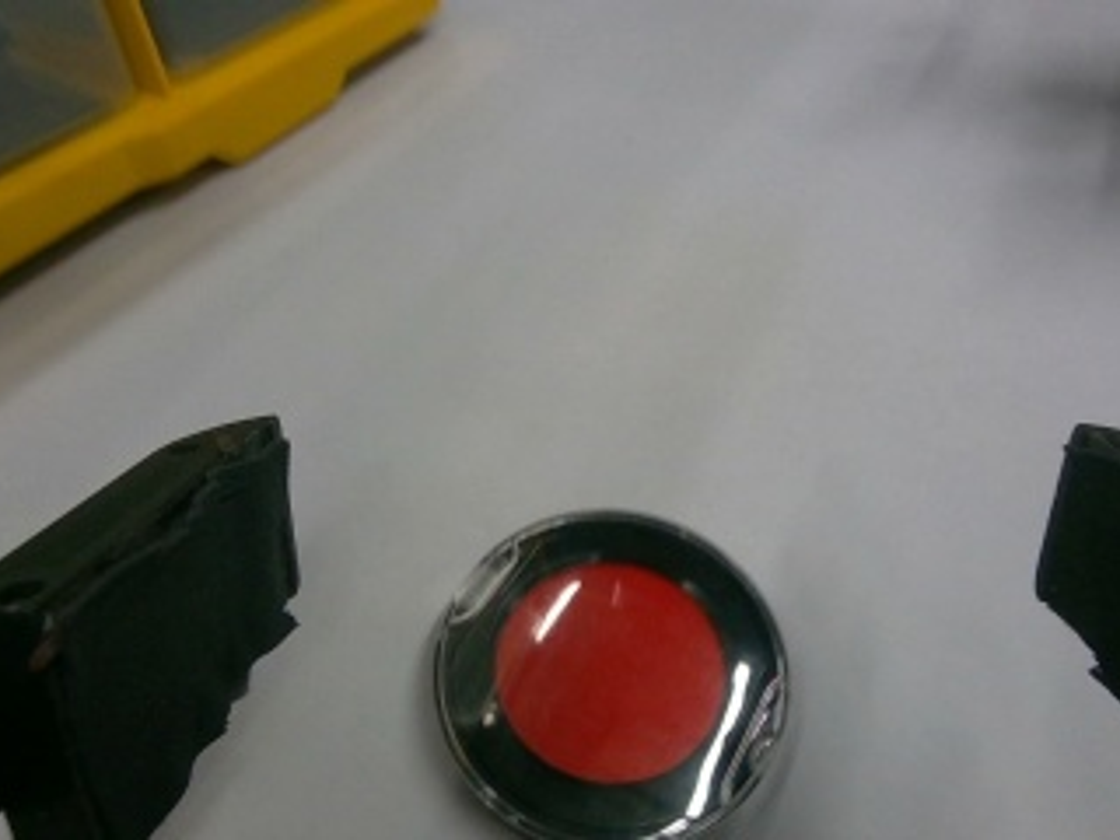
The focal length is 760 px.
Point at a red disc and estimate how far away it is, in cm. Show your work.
Position in the image: (607, 642)
Opposite edges: (498, 673), (722, 673)
Apparent size = 722 − 498 = 224 px
Physical size ≈ 3.9 cm
Distance = focal length × physical size ÷ apparent size = 760 × 3.9 ÷ 224 = 13.2 cm
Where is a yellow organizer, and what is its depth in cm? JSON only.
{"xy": [211, 96], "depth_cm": 22.3}
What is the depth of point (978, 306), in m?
0.218
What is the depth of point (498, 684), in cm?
12.9
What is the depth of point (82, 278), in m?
0.202
